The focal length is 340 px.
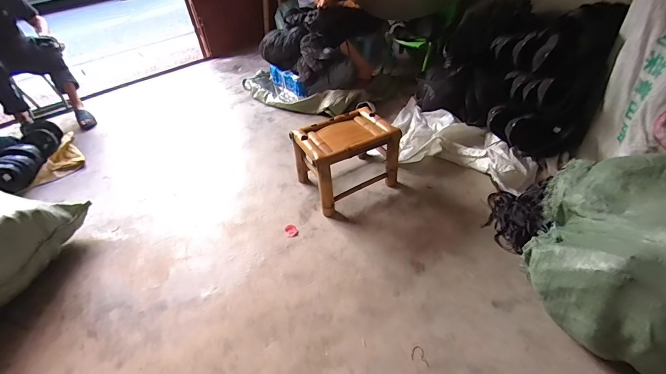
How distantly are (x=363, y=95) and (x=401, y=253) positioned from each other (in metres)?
1.042

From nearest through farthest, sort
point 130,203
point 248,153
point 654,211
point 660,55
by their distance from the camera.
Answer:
point 654,211 → point 660,55 → point 130,203 → point 248,153

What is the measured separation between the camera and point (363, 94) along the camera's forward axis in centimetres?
190.8

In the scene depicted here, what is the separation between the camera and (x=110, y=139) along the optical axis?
76.67 inches

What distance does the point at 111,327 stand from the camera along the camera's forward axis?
3.430ft

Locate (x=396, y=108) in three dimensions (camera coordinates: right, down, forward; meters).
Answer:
(0.369, -0.454, 1.976)

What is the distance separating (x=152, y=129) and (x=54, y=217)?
0.951 meters

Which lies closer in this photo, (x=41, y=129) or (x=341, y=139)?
(x=341, y=139)

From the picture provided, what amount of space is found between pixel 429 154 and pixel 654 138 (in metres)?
0.754

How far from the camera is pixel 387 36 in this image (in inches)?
86.82

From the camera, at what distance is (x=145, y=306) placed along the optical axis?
3.589 ft

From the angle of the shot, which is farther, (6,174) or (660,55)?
(6,174)

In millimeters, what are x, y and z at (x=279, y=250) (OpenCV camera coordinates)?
(-192, 228, 1224)

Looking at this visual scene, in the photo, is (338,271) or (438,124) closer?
(338,271)

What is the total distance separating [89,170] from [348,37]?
1606 millimetres

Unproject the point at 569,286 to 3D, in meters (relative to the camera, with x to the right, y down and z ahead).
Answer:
(0.551, 0.231, 0.794)

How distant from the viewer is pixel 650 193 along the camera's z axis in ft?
2.749

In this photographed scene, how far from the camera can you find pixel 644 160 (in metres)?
0.938

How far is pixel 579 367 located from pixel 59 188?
2087 millimetres

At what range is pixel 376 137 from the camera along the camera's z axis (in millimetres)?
1306

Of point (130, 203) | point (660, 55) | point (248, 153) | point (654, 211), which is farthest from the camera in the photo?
point (248, 153)

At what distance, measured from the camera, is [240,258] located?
1202 millimetres

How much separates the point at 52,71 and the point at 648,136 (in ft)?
9.596
